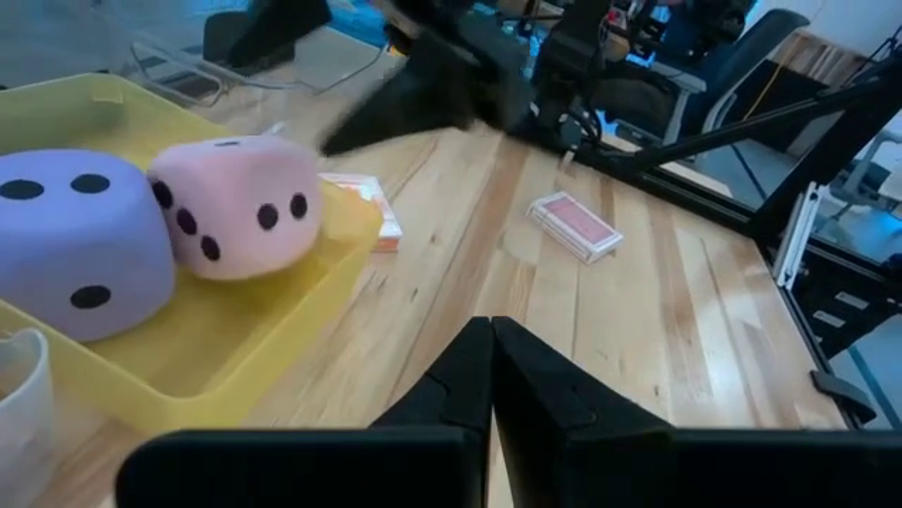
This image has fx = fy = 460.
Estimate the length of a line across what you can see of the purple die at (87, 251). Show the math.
True span ~ 10.4 cm
Opposite edges: (87, 151), (87, 340)
Apparent span = 340 - 151 = 189 px
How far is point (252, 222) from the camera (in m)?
0.26
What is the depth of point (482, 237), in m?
0.46
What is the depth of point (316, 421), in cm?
26.7
